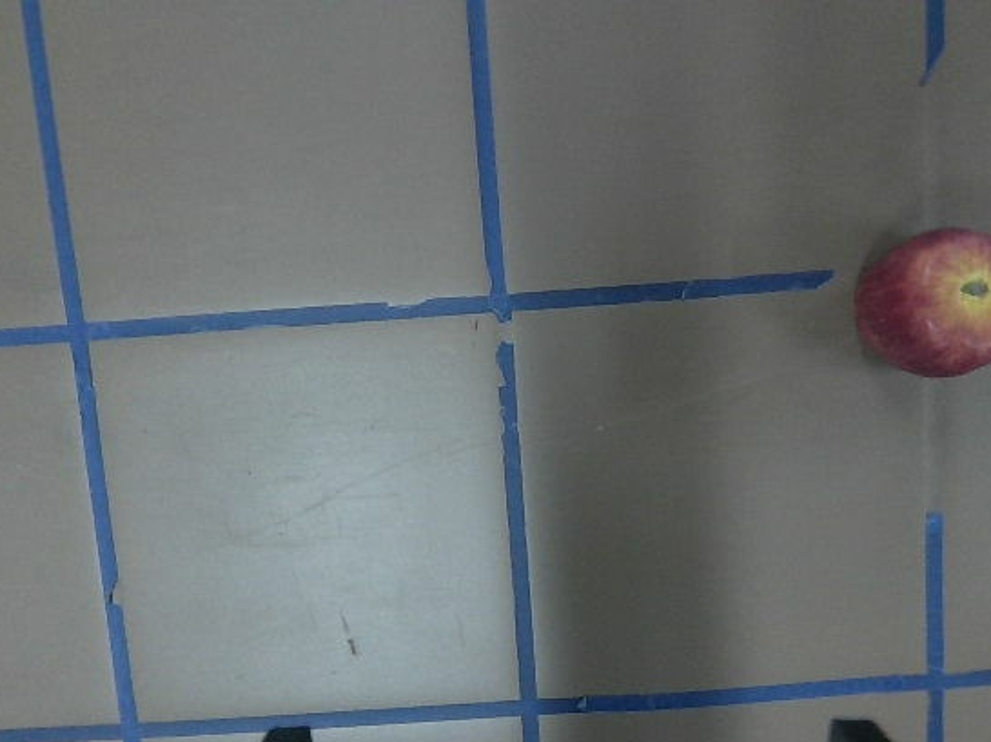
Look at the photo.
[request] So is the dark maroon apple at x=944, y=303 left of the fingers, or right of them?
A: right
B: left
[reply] A: right
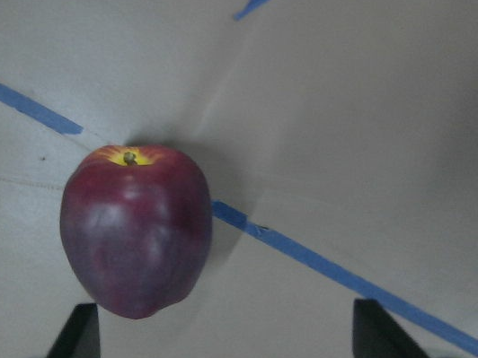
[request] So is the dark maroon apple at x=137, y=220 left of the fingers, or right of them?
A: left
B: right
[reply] A: left
